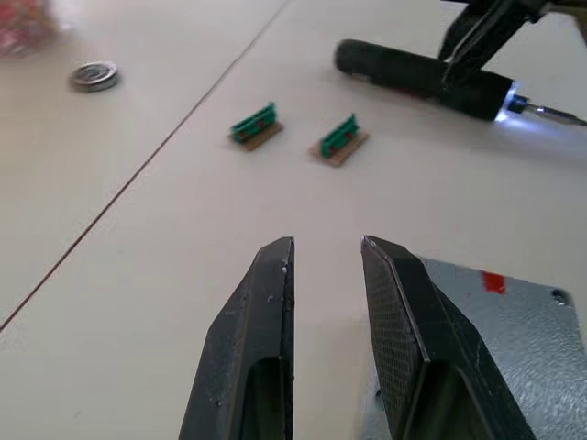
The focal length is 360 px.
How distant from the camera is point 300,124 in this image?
345 mm

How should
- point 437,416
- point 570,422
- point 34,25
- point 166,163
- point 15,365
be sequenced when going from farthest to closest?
point 34,25 → point 166,163 → point 15,365 → point 570,422 → point 437,416

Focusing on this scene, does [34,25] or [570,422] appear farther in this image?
[34,25]

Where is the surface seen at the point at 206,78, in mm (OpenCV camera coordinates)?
(-94, -155, 393)

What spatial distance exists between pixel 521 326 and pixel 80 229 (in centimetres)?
27.8

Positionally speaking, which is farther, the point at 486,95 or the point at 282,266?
the point at 486,95

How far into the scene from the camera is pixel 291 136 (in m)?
0.334

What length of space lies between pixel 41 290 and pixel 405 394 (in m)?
0.251

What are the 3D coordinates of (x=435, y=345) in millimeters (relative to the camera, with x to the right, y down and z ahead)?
(23, 21, 60)

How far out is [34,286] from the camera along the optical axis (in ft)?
0.767

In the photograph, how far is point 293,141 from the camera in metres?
0.329

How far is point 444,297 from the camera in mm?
69

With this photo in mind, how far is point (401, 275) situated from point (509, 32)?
0.308m

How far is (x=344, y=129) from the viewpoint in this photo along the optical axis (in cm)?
31.5

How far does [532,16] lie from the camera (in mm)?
274

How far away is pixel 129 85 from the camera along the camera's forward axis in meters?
0.382

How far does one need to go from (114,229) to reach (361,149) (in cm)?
21.3

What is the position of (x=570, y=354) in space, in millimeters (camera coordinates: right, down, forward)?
(113, 55, 146)

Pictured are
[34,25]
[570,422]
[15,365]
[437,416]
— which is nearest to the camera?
[437,416]

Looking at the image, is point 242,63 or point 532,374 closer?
point 532,374

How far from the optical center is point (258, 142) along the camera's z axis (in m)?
0.325

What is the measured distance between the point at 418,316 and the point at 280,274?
28 mm

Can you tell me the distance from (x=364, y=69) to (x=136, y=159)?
9.41 inches
